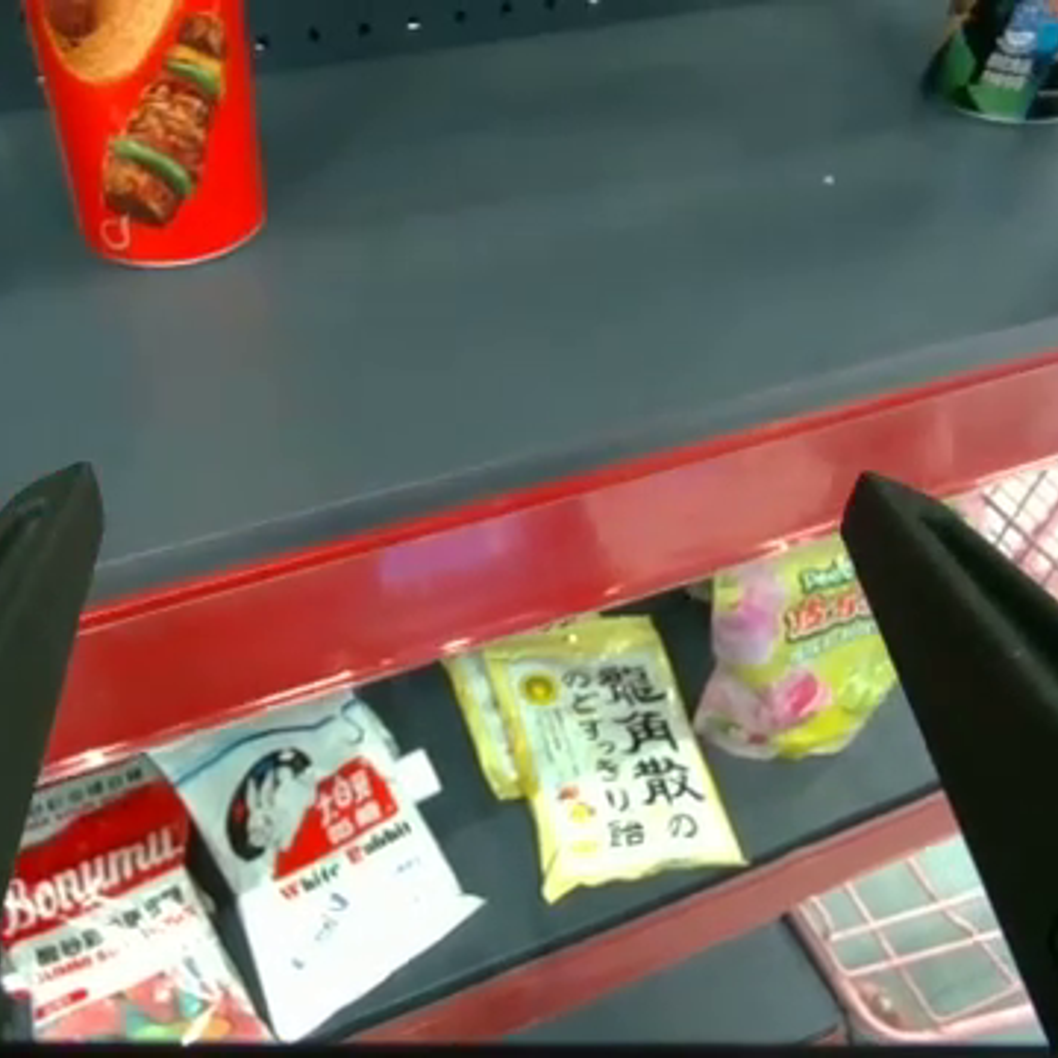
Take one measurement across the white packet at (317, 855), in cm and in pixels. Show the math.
Physical size ~ 11.8 cm
Edge pixels: (235, 891), (418, 811)
Apparent size = sqrt((418 - 235)**2 + (891 - 811)**2) = 200 px
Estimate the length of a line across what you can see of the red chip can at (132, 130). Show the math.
Physical size ~ 6.2 cm
Edge pixels: (59, 137), (253, 120)
Apparent size = sqrt((253 - 59)**2 + (137 - 120)**2) = 195 px
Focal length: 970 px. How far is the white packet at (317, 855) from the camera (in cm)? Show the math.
Distance from the camera = focal length * physical size / apparent size = 970 * 11.8 / 200 = 57.2 cm
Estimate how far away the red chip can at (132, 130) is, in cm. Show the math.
Distance from the camera = focal length * physical size / apparent size = 970 * 6.2 / 195 = 30.8 cm
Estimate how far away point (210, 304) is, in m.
0.32
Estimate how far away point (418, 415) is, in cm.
27.2
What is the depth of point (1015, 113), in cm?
40.4
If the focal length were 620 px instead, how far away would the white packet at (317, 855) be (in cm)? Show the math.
Distance from the camera = focal length * physical size / apparent size = 620 * 11.8 / 200 = 36.6 cm
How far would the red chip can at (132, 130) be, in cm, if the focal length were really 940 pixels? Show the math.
Distance from the camera = focal length * physical size / apparent size = 940 * 6.2 / 195 = 29.9 cm
